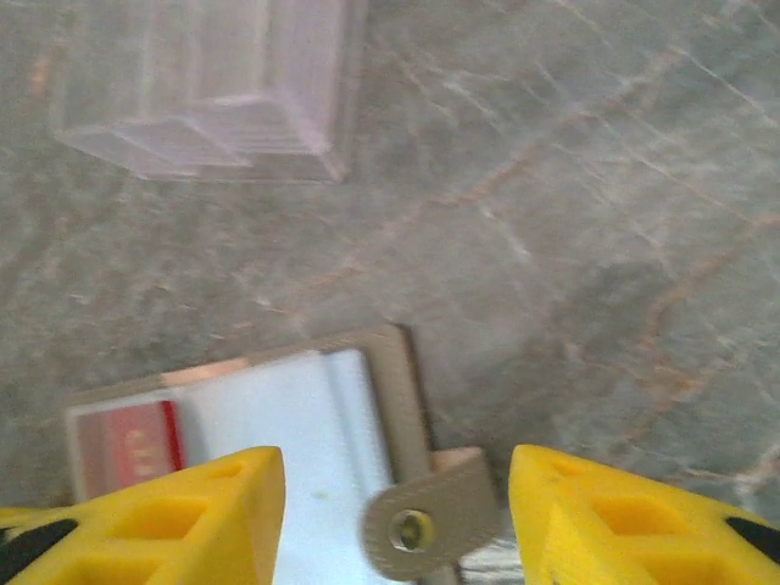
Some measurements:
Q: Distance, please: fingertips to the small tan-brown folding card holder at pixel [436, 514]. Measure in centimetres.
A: 3.7 centimetres
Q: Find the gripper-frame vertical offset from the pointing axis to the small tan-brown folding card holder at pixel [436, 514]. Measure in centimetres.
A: down 3.2 centimetres
